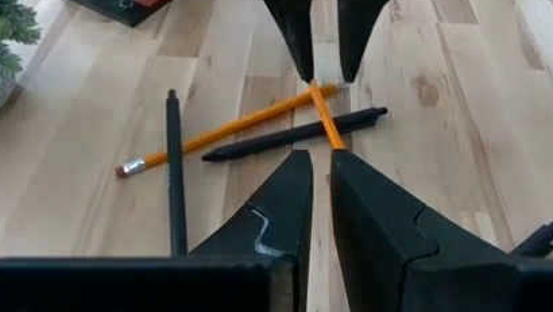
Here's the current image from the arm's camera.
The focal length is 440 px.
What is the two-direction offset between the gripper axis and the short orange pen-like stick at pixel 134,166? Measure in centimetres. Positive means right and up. (-11.7, -9.1)
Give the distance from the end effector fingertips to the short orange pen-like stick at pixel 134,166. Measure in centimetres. 22.4
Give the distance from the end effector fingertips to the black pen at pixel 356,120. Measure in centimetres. 22.3
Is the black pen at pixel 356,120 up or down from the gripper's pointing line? down
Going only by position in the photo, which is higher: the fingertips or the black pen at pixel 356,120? the black pen at pixel 356,120
